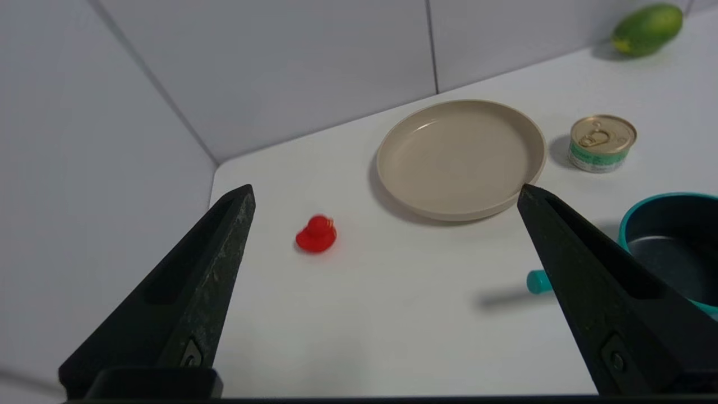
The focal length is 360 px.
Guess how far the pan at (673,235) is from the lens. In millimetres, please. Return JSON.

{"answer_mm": 349}

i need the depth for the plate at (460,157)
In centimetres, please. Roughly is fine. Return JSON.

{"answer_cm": 49}

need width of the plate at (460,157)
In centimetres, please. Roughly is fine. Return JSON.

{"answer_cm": 21}

